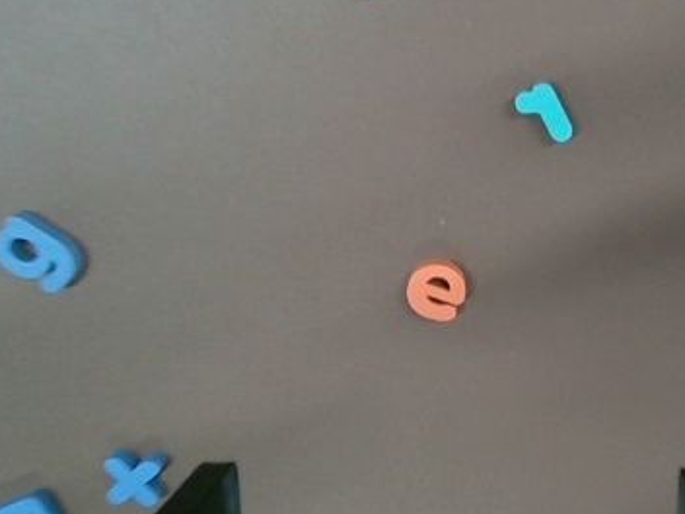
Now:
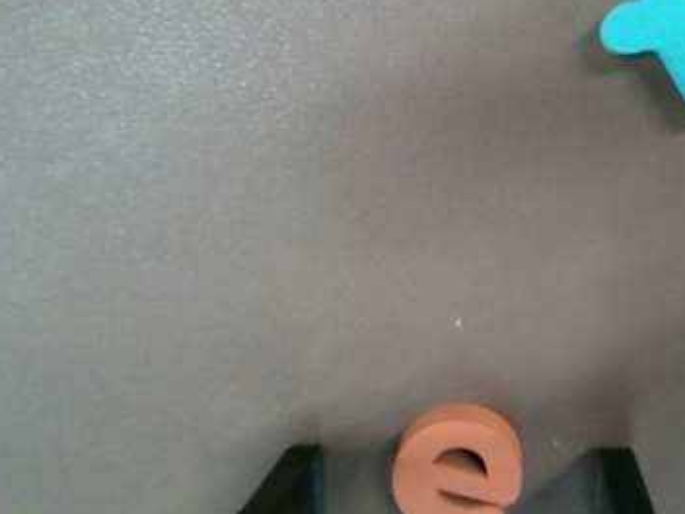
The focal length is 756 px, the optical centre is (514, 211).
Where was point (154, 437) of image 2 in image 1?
[297, 264]
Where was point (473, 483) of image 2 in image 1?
[443, 294]
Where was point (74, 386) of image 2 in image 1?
[263, 238]
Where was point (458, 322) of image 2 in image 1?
[442, 221]
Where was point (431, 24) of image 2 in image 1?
[442, 91]
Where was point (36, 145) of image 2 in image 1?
[259, 128]
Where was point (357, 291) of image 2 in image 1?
[398, 204]
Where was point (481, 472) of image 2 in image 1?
[447, 288]
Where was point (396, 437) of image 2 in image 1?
[409, 271]
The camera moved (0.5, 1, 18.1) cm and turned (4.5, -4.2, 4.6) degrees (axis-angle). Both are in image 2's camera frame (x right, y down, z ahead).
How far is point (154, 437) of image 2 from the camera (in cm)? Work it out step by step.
Same point in image 1: (297, 264)
Lens distortion: small
With the camera's turn undone = (297, 264) rotated by (-4.5, 4.2, -4.6) degrees = (361, 338)
Shift in x = 361 − 154 = 207 px
Pixels from centre = 361 − 514 = -153 px
Depth = (focal length × move right − pixels from centre × move ahead) / shift = (756 × 0.5 − (-153) × 18.1) / 207 = (378 − (-2769.3)) / 207 = 3147.3 / 207 = 15.2 cm
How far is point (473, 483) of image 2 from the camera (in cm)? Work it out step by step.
Same point in image 1: (443, 294)
Lens distortion: small
With the camera's turn undone = (443, 294) rotated by (-4.5, 4.2, -4.6) degrees = (507, 358)
Shift in y = 358 − 483 = -125 px
Pixels from centre = 358 − 211 = 147 px
Depth = (focal length × move down − pixels from centre × move ahead) / shift = (756 × 1 − 147 × 18.1) / (-125) = (756 − 2660.7) / (-125) = -1904.7 / (-125) = 15.2 cm
